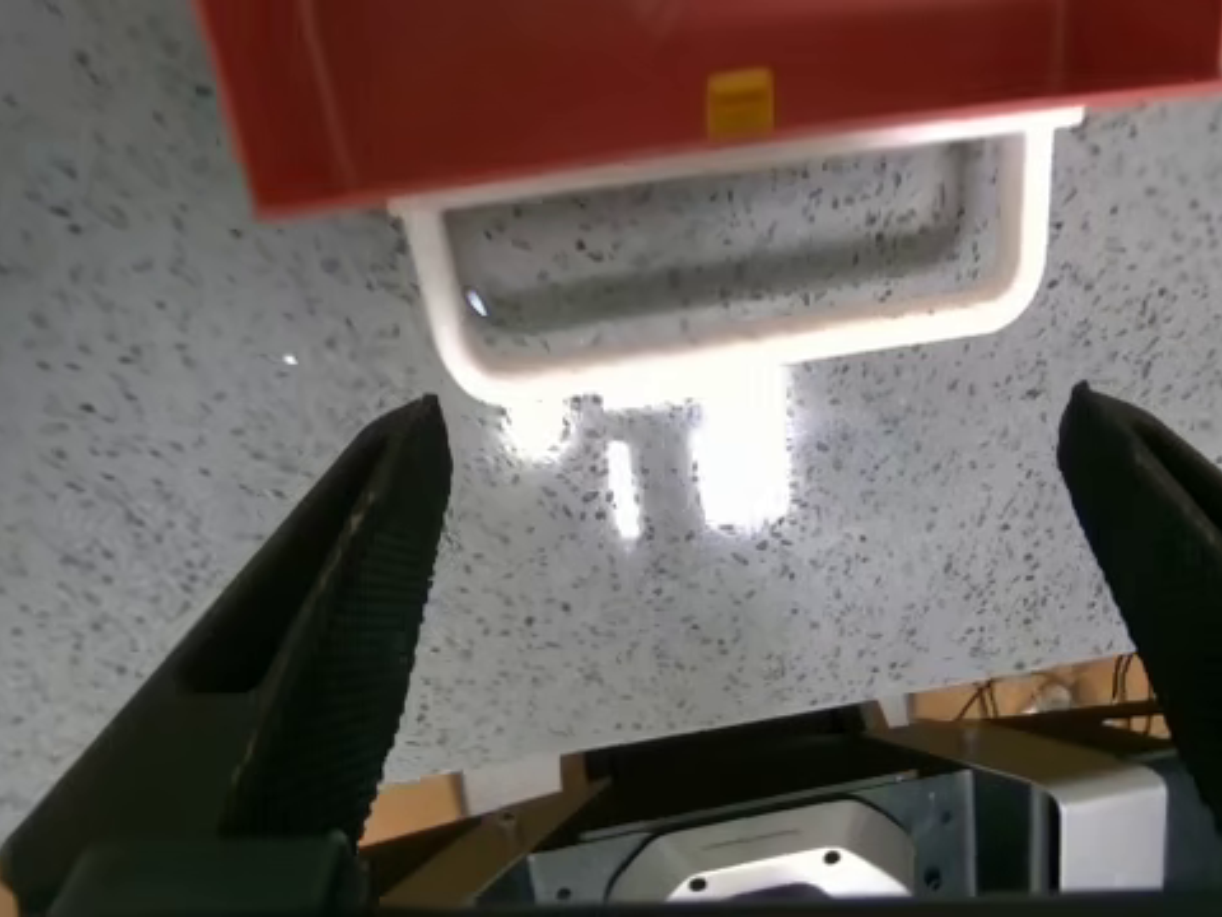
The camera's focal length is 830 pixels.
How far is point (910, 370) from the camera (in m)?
0.248
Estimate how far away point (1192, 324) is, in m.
0.256
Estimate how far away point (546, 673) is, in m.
0.270
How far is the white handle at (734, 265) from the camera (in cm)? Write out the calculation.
Actual size ≈ 14.8 cm
Endpoints: (429, 312), (1048, 217)
Size in pixels = √((1048 - 429)² + (312 - 217)²) = 626 px
Depth = focal length · actual size / size in pixels = 830 · 14.8 / 626 = 19.6 cm
